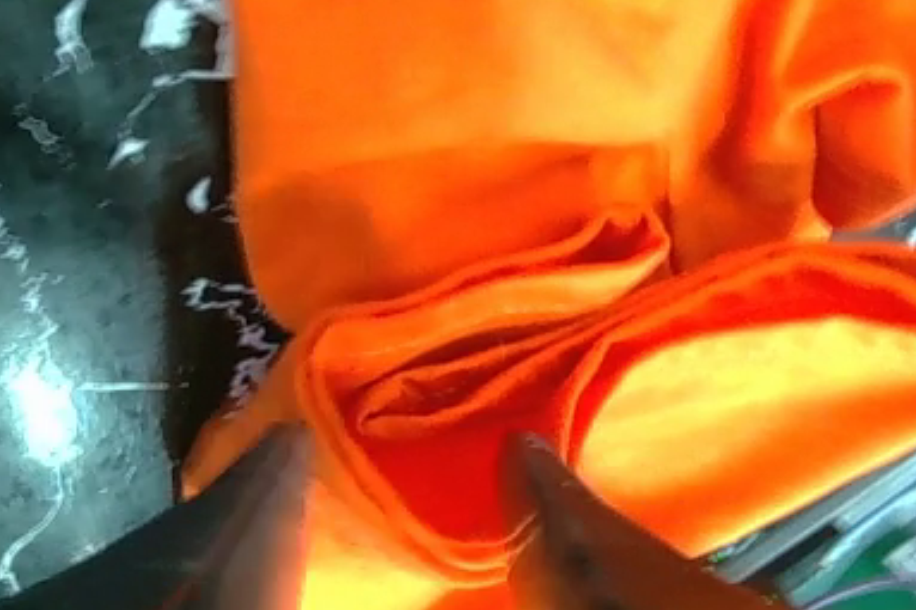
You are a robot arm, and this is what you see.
(1) would 9 cm of forward travel leave the gripper short of the pinched orange cloth at (x=611, y=20)
Yes or no?
Solution: no
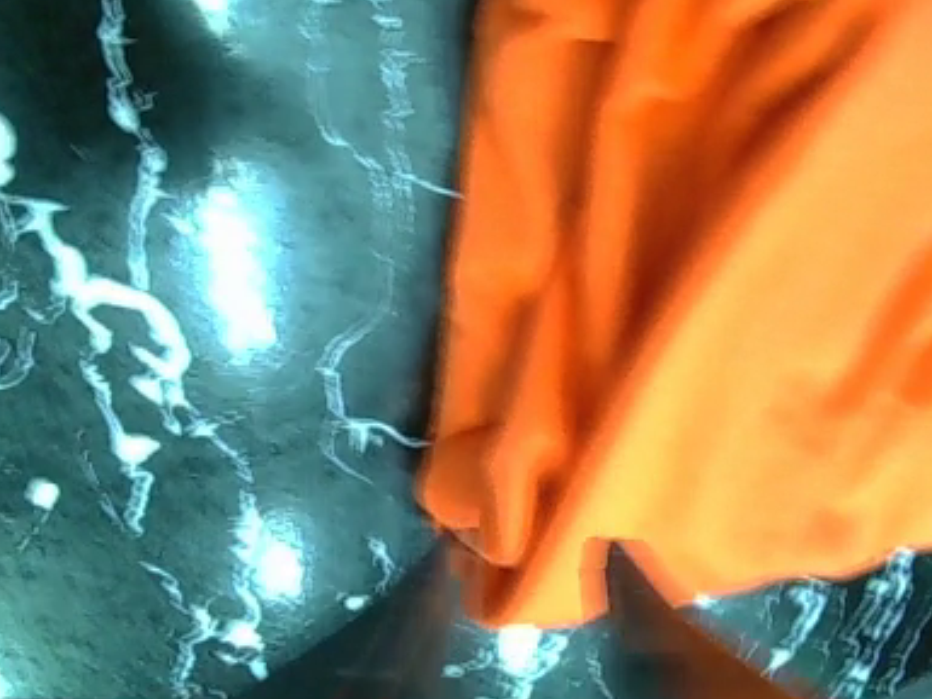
(2) would 13 cm of forward travel leave the gripper short of the pinched orange cloth at (x=819, y=117)
Yes or no?
Solution: no
